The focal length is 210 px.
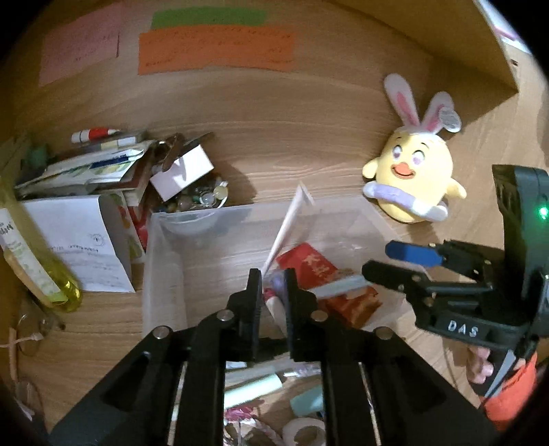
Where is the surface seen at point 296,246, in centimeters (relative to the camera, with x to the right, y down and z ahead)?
(3.0, 3.2, 28.3)

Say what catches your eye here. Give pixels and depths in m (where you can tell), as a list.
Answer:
- clear plastic bin (165, 246)
- red packet (309, 264): 0.255 m
- yellow bottle (41, 271)

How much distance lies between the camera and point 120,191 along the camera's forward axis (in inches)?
6.70

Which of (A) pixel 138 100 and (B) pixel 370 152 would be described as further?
(B) pixel 370 152

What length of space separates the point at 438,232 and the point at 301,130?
0.36 meters

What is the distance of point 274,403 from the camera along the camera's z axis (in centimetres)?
13.8

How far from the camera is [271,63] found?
23.0 centimetres

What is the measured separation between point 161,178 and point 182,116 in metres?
0.10

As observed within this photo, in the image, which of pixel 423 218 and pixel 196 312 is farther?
pixel 423 218

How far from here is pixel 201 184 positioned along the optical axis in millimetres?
262

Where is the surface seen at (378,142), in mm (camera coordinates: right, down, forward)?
(217, -165, 377)

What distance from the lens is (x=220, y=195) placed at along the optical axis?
26.4 centimetres

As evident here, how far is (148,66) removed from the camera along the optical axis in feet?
0.57

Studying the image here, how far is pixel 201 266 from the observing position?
0.24m

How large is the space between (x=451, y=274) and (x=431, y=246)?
213mm

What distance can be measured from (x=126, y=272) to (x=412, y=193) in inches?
16.32

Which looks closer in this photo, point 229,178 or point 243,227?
point 243,227

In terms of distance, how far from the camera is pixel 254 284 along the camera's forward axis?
106 millimetres
